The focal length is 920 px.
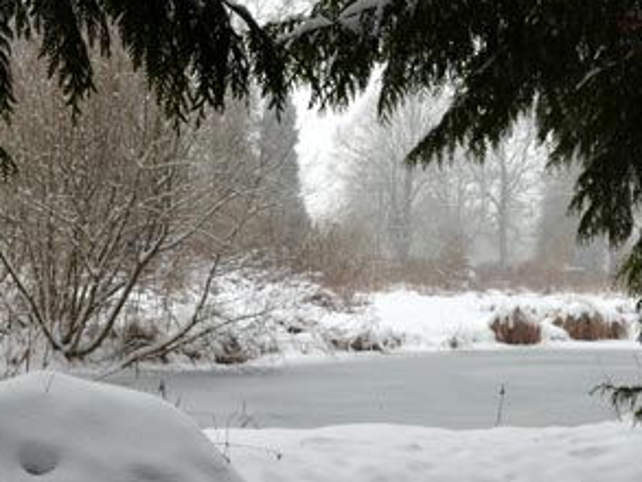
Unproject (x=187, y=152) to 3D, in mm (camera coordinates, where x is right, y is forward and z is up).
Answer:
(-1298, 8912, 867)

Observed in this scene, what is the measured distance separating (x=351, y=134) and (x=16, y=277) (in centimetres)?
3503

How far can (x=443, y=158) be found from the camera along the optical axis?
3.77 m

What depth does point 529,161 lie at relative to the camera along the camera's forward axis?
137ft

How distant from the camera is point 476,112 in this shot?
10.3 feet

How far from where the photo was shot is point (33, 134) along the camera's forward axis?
859 centimetres

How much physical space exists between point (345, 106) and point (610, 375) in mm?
8699

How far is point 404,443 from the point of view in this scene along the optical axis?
6.29m

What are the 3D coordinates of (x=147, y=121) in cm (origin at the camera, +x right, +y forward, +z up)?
(-165, 876, 115)

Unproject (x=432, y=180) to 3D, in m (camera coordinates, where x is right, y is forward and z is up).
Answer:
(5.01, 40.88, 2.71)

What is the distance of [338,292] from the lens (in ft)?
49.0

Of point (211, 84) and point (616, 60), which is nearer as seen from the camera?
point (211, 84)

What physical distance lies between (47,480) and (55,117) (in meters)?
5.55

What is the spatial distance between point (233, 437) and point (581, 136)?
3.56 metres

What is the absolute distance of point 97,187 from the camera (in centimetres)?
874

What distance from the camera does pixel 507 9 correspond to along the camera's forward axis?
9.10ft

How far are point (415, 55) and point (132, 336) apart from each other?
26.1 ft

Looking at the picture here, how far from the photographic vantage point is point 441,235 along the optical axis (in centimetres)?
3696

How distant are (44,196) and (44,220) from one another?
0.24 meters
